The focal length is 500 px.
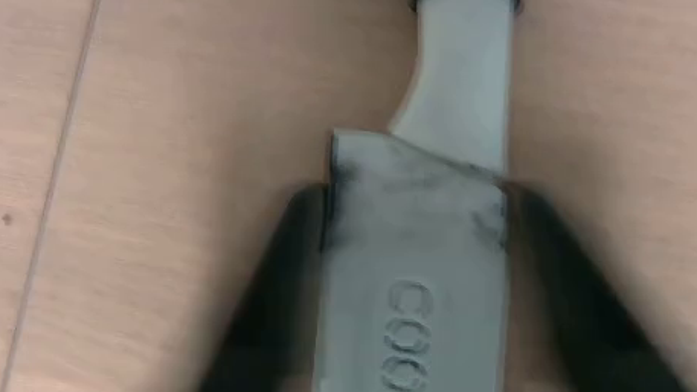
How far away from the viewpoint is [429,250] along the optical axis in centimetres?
12.1

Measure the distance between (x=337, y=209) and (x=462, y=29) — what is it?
57 millimetres

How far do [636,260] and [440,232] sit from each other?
6.7 centimetres

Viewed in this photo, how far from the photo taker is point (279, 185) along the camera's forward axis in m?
0.150

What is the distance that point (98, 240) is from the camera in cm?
15.0

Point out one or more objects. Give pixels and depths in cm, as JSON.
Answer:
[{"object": "knife", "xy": [421, 305], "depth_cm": 11.9}]

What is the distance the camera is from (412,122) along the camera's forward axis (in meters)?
0.127

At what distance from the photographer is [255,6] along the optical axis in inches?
6.34

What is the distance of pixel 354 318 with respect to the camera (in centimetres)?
12.0

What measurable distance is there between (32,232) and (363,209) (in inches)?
3.96

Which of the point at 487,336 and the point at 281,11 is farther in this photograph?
the point at 281,11

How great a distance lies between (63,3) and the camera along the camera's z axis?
16.4 centimetres

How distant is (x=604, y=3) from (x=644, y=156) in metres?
0.051

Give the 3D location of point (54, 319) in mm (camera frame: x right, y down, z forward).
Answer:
(-84, 36, 147)

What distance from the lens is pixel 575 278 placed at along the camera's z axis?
93mm

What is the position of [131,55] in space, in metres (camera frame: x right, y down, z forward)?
(-0.067, -0.043, 0.160)

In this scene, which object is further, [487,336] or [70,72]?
[70,72]
